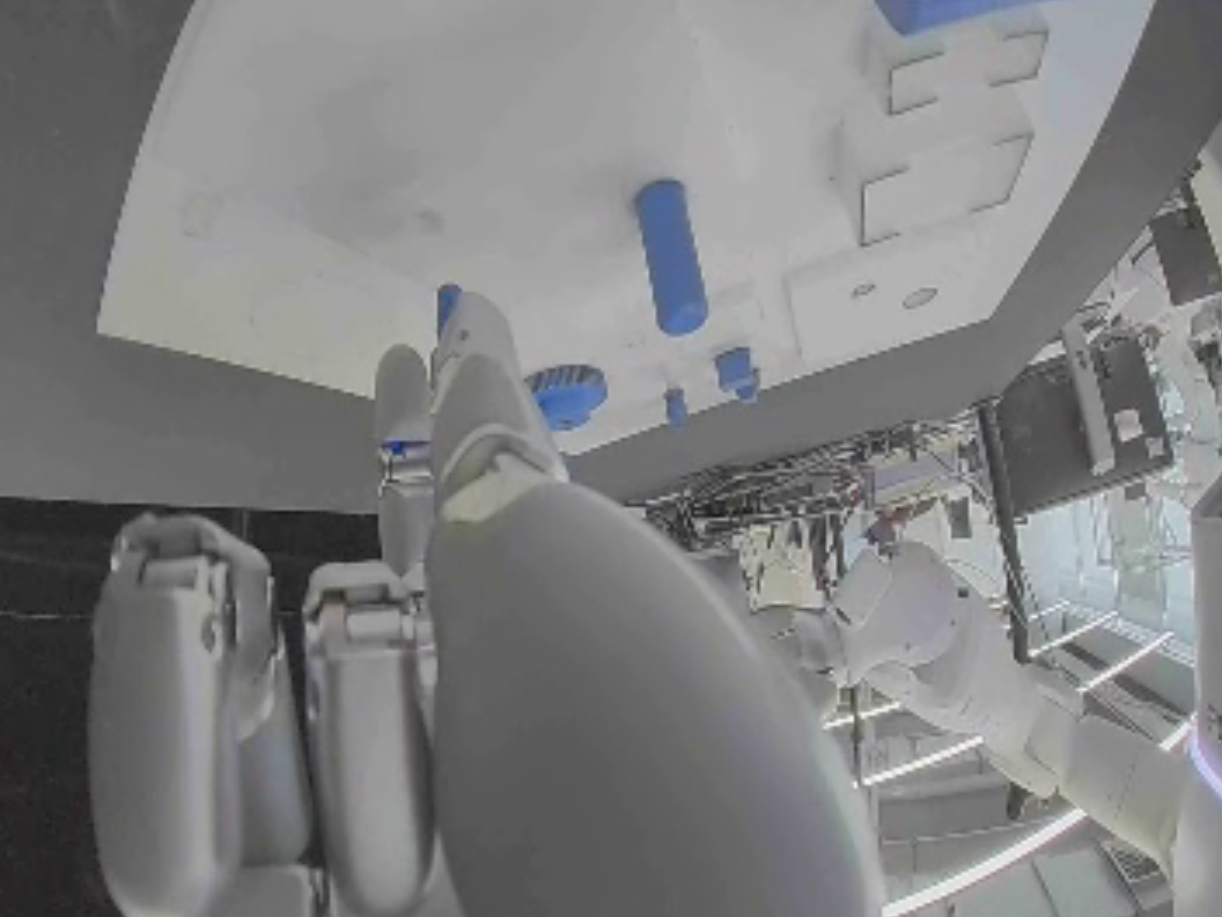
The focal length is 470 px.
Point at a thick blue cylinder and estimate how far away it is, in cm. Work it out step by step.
Location: (671, 251)
Edge pixels: (656, 181), (686, 331)
Span in pixels = sqrt((686 - 656)**2 + (331 - 181)**2) = 153 px
Actual span ~ 4.3 cm
Distance = focal length * actual span / span in pixels = 470 * 4.3 / 153 = 13.2 cm
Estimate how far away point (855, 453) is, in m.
0.685
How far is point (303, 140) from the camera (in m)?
0.100
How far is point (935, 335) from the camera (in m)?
0.306
